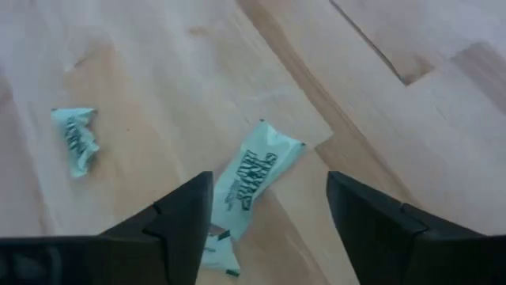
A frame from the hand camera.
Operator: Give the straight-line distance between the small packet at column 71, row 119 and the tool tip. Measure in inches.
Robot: 5.6in
